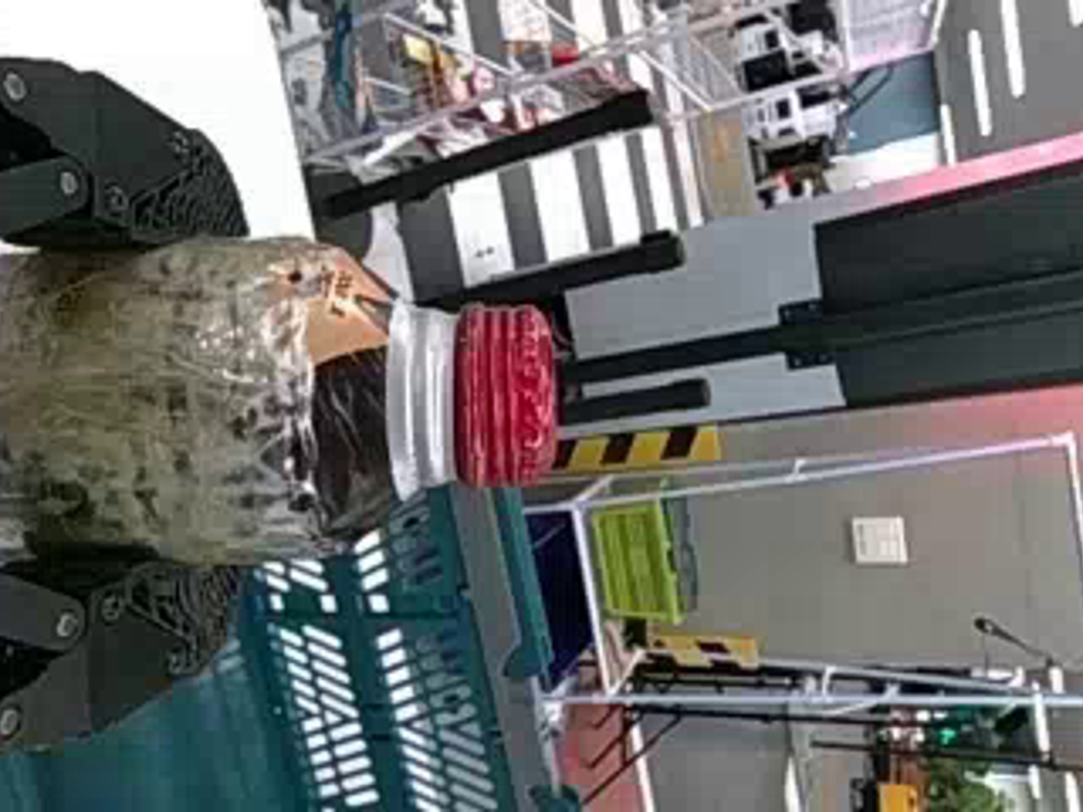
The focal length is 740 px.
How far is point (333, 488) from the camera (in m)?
0.142
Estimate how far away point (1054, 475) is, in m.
1.758
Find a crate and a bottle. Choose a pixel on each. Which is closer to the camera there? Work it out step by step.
Crate: pixel (370, 678), depth: about 51.2 cm
Bottle: pixel (184, 397), depth: about 13.7 cm
Comparison: 13.7 < 51.2
Answer: bottle
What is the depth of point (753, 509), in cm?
210.0
